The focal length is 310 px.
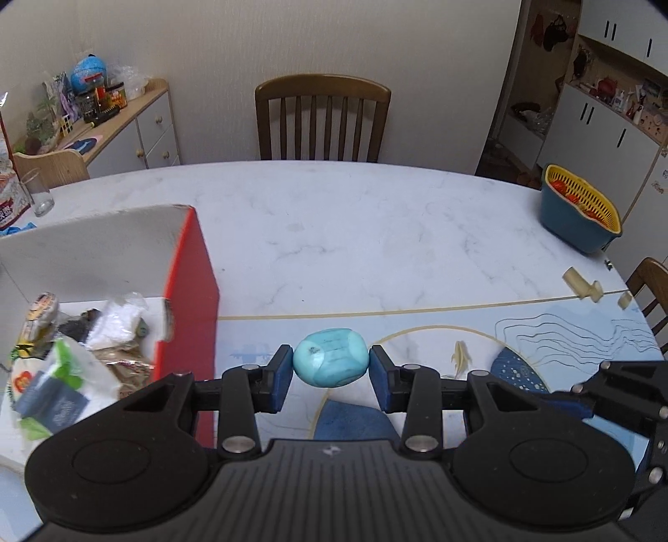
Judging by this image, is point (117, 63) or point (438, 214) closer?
point (438, 214)

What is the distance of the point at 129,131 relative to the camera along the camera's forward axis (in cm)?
63.5

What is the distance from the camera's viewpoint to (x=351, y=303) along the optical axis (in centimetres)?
31.1

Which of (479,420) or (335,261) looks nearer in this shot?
(479,420)

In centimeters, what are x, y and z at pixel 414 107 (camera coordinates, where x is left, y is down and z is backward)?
(-32.6, -65.7, -104.6)

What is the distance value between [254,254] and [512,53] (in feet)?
10.360

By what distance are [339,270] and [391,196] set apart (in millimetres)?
174

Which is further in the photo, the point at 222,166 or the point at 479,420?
the point at 222,166

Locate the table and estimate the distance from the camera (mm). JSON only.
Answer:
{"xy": [376, 234], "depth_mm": 384}

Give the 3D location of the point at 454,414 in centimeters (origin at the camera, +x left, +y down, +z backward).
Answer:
(-10.7, 11.8, -23.6)

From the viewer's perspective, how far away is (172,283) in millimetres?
174

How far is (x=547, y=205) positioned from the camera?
0.407 m

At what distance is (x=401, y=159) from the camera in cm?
121.9

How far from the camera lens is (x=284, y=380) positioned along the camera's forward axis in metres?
0.121

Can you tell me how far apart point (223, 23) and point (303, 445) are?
1145mm

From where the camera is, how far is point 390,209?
42.2cm

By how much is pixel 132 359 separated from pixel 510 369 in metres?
0.348

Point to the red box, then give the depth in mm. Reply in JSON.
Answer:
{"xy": [196, 284], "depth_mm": 218}

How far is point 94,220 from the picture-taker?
0.703 feet
